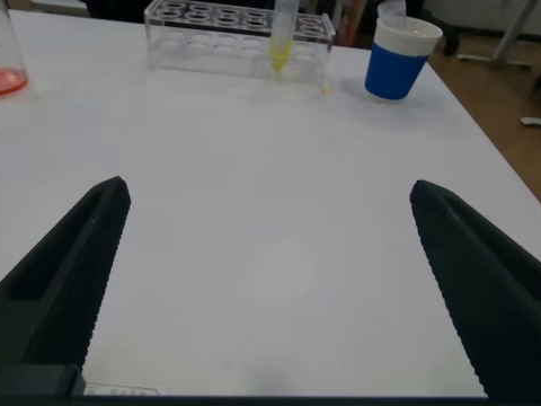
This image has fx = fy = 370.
Operator: what depth is point [325, 98] at
[centimetres]
Robot: The camera sees point [325, 98] at a depth of 48.9 cm.
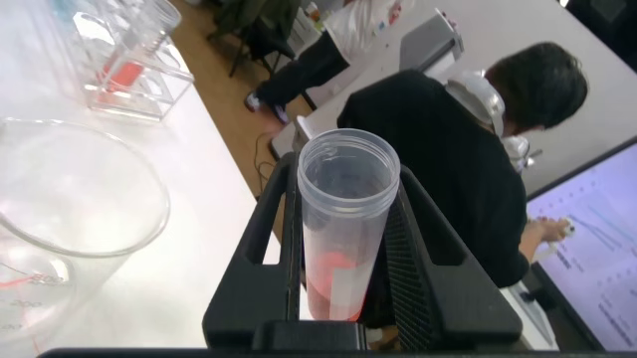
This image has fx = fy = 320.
Operator: what depth is point [193, 24] at
[centimetres]
Robot: The camera sees point [193, 24] at a depth of 250.0 cm.
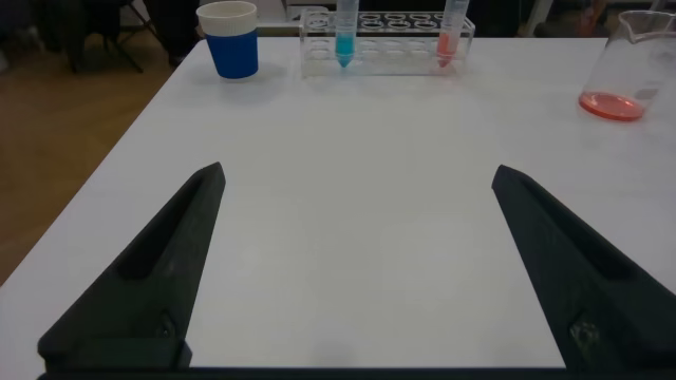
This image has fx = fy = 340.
Operator: what depth is point [184, 118] at
[centimetres]
Robot: The camera sees point [184, 118] at a depth of 41.4 cm.
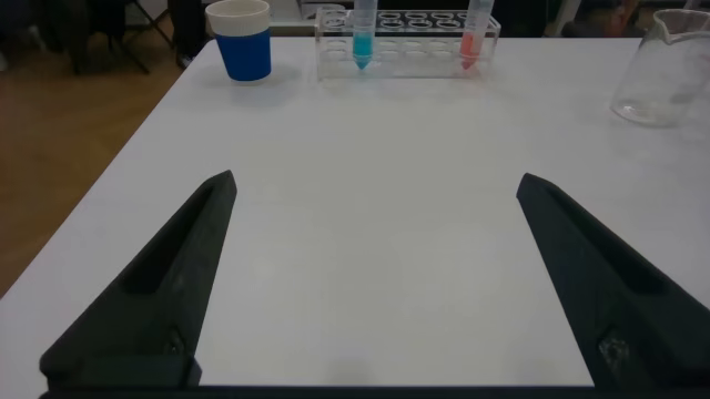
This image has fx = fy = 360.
Operator: what depth is point [60, 265] at
[centimetres]
Robot: The camera sees point [60, 265] at a depth of 26.7 cm.
